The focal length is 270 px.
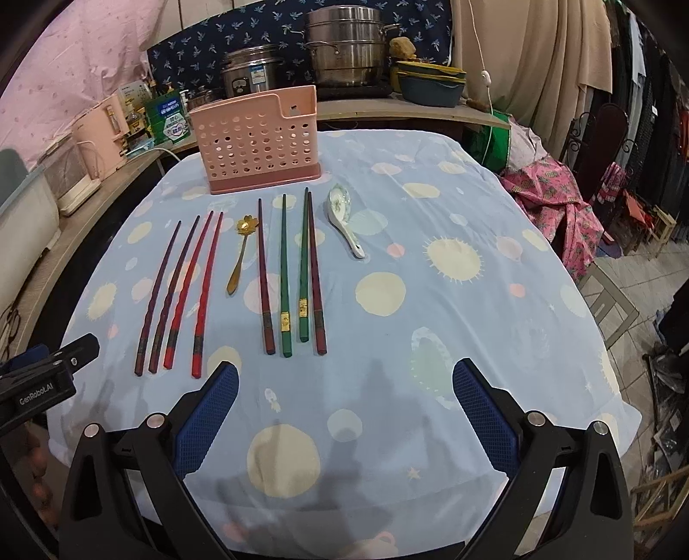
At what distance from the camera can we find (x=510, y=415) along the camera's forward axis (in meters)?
0.068

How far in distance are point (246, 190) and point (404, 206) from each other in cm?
24.1

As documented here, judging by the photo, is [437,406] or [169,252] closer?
[437,406]

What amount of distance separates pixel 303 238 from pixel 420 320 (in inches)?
6.03

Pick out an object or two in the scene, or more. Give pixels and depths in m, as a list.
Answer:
- spoon (241, 259): 0.279 m
- ladle-spoon (345, 220): 0.308 m
- holder (257, 142): 0.325 m

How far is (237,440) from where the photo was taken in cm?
15.9

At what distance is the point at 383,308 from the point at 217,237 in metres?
0.224

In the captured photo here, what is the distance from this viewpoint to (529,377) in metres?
0.178

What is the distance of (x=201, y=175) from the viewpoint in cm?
43.4

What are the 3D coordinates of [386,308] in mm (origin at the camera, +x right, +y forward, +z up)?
(34, 231, -16)

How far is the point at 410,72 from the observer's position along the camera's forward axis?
59.8cm

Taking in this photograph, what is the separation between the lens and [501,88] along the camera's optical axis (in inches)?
31.95

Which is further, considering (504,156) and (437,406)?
(504,156)

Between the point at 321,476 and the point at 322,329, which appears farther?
the point at 322,329

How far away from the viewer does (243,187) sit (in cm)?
37.4

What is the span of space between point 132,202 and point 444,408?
0.834 metres

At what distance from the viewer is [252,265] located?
0.892 feet

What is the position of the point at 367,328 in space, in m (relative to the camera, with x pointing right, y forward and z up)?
(0.017, 0.219, -0.032)
